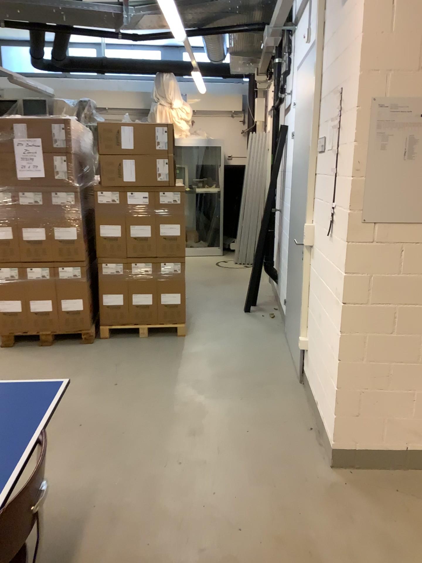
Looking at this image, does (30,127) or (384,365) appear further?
(30,127)

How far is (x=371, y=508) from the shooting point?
2154 millimetres

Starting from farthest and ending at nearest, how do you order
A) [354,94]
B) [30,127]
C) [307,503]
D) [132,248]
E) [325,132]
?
[132,248] > [30,127] > [325,132] > [307,503] > [354,94]

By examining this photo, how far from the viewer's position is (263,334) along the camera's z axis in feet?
14.4

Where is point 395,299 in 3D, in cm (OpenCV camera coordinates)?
(88, 11, 222)

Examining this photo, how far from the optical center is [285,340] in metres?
4.16

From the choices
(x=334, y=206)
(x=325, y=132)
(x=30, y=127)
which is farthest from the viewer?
(x=30, y=127)

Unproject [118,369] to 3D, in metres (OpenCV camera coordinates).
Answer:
(-0.71, 0.73, 3.62)

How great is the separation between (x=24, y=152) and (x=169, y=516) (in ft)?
9.75

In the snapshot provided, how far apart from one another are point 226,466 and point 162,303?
2.06 metres

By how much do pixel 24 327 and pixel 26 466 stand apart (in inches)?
118

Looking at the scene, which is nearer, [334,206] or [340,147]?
[340,147]

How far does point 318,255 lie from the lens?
114 inches

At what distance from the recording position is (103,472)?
2391mm

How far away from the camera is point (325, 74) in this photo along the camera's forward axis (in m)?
2.76

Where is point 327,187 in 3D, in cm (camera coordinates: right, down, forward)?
(70, -52, 278)

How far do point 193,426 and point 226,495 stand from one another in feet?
2.05

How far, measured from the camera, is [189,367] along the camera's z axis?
12.0 feet

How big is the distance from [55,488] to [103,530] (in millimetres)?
391

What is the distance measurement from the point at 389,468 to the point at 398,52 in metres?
1.99

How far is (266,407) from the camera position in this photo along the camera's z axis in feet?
10.00

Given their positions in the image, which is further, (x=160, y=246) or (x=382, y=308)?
(x=160, y=246)

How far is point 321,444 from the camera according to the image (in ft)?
8.64
